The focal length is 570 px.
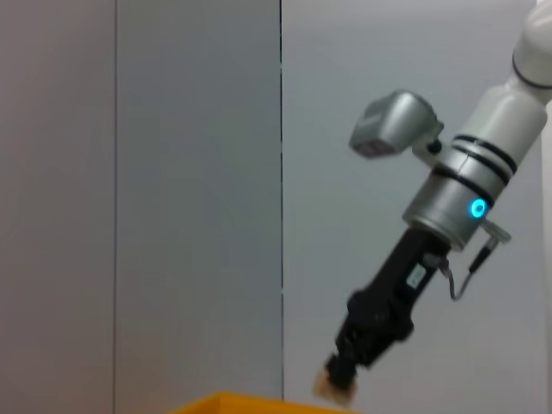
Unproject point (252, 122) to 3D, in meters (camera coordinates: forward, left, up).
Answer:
(0.885, 0.036, 0.130)

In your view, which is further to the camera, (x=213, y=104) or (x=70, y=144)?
(x=213, y=104)

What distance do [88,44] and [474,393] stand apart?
70.0cm

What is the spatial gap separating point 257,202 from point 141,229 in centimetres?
27.6

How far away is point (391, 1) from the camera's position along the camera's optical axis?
90.0 centimetres

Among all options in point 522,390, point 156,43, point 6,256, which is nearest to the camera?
point 6,256

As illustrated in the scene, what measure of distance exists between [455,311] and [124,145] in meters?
0.538

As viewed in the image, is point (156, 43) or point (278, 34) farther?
point (278, 34)

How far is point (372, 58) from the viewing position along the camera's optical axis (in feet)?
2.982

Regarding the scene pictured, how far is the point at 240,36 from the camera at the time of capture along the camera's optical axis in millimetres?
854

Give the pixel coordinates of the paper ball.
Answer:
(323,386)

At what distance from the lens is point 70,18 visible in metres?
0.563

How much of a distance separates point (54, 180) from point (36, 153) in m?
0.030

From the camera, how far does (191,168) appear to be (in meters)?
0.737

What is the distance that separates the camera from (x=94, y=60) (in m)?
0.590

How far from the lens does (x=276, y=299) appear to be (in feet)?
3.097

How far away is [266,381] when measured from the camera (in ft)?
2.981

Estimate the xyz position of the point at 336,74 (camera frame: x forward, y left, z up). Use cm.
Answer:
(93.0, -9.6, 21.4)
